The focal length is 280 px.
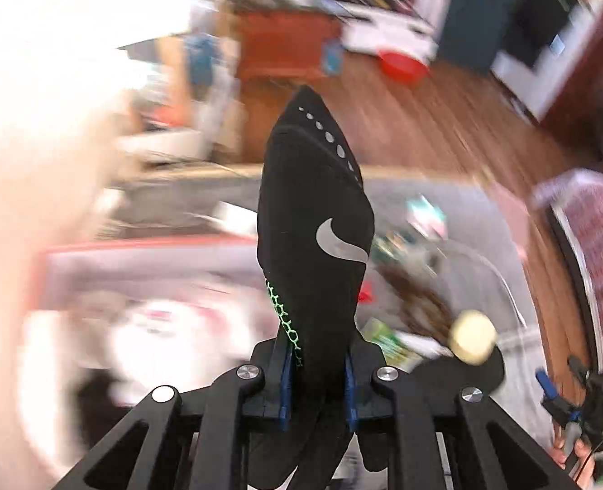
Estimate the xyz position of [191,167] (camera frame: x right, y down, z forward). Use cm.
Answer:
(-24.1, -16.8, 56.1)

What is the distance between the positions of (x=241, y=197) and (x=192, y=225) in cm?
10.6

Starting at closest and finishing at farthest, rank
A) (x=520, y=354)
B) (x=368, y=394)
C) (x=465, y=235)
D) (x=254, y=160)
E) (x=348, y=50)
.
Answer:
(x=368, y=394) → (x=520, y=354) → (x=465, y=235) → (x=254, y=160) → (x=348, y=50)

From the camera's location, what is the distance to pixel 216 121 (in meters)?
0.657

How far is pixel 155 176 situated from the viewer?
0.520 meters

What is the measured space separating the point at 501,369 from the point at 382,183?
1.478ft

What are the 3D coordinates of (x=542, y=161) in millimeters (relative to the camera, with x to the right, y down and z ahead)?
(1743, -618, 1407)

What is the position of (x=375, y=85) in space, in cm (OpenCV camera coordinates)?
(44.9, -98.2, 148.0)

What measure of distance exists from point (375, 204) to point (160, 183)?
43.6 centimetres

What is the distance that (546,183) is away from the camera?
1283 mm

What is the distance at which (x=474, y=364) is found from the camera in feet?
1.237

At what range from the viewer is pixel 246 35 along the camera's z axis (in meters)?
1.004

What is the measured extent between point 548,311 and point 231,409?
1.356 meters

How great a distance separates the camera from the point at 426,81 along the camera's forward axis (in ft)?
5.358

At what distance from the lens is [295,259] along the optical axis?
0.276ft

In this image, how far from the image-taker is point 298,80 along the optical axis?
4.211 feet

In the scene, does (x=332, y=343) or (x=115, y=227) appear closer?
(x=332, y=343)

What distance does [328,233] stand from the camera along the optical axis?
3.22 inches

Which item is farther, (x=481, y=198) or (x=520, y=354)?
(x=481, y=198)

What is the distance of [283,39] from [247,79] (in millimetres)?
299

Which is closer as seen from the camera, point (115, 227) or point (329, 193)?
point (329, 193)

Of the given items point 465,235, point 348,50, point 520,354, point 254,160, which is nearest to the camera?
point 520,354

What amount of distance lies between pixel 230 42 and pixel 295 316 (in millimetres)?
1059
